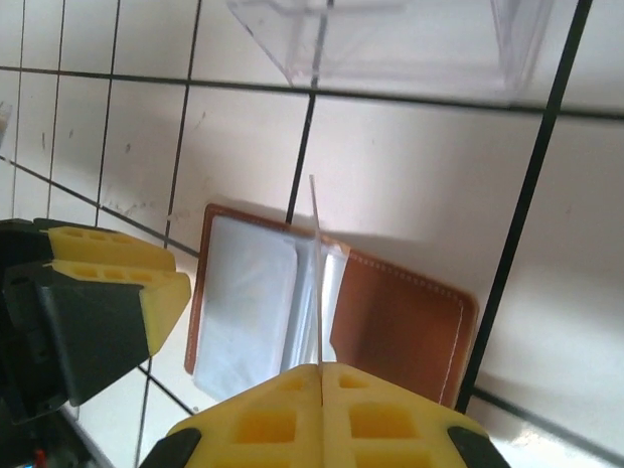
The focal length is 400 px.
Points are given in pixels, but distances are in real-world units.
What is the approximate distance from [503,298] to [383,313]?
0.143 ft

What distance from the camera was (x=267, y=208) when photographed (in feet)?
0.674

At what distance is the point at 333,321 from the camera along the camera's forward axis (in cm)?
16.8

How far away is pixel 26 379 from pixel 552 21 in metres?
0.233

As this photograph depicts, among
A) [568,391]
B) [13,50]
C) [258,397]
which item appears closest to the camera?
[258,397]

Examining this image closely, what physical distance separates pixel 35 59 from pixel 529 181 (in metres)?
0.459

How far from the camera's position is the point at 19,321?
0.148m

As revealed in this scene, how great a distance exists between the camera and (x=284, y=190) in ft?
0.650

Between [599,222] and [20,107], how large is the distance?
514 millimetres

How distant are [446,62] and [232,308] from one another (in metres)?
0.146

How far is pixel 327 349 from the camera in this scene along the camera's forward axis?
0.171m

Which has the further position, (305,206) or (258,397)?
(305,206)

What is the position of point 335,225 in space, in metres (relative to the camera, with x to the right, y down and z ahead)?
(0.011, -0.004, 0.180)

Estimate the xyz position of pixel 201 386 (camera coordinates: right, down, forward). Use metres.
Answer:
(-0.062, 0.085, 0.220)

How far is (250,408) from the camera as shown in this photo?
0.229 ft

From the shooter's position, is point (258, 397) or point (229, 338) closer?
point (258, 397)

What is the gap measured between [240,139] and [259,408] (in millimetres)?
171

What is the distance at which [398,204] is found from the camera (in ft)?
0.528

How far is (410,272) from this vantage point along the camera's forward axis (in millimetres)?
156

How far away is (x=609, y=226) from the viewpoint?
11.9 centimetres

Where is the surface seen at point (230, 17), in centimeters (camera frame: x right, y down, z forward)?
(-4.5, -11.9, 21.9)

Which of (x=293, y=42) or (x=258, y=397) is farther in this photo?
(x=293, y=42)

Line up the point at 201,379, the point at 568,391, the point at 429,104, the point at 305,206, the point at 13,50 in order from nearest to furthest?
the point at 568,391 → the point at 429,104 → the point at 305,206 → the point at 201,379 → the point at 13,50
